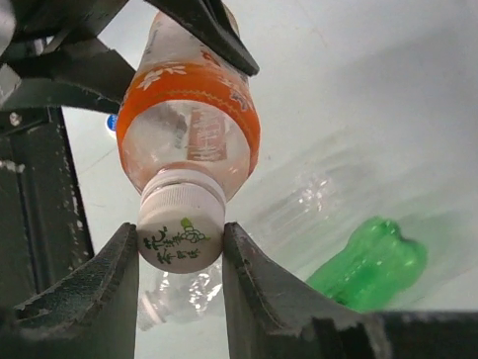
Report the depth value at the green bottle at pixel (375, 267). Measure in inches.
The green bottle at pixel (375, 267) sits about 13.3 inches away.
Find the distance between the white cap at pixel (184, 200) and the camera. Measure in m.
I'd say 0.131 meters.
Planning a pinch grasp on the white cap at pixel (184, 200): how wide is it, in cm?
It measures about 2.7 centimeters.
